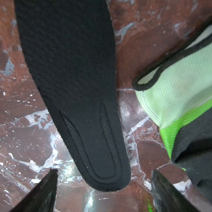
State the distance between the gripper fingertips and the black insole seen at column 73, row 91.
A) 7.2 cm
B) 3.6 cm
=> A)
